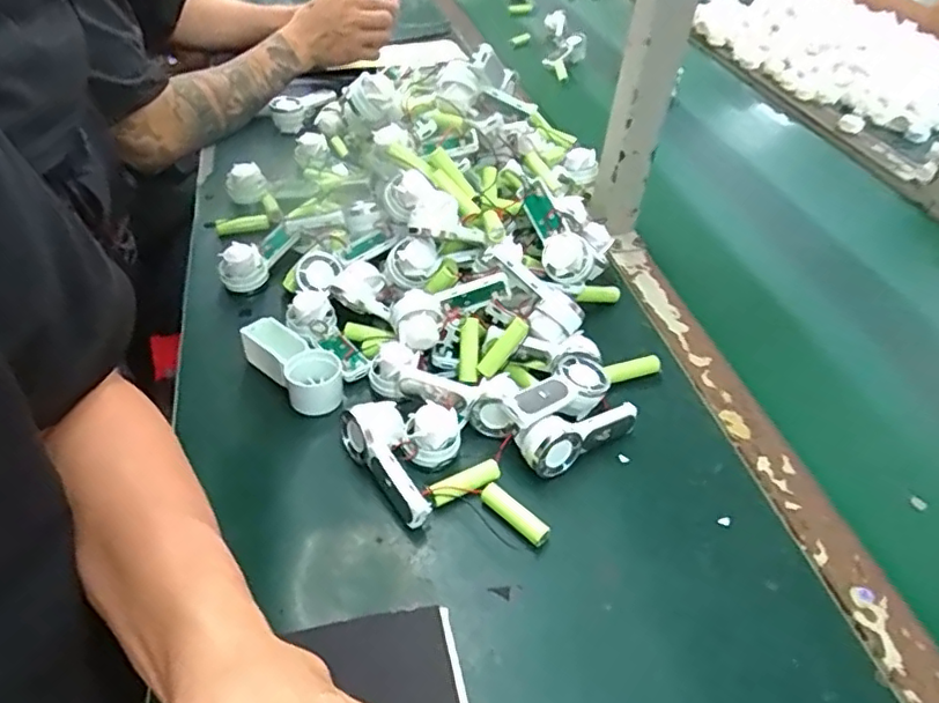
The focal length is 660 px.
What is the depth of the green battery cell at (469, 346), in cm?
50.7
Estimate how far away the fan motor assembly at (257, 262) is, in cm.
60.9
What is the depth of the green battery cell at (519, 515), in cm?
43.2
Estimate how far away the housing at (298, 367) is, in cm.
50.9
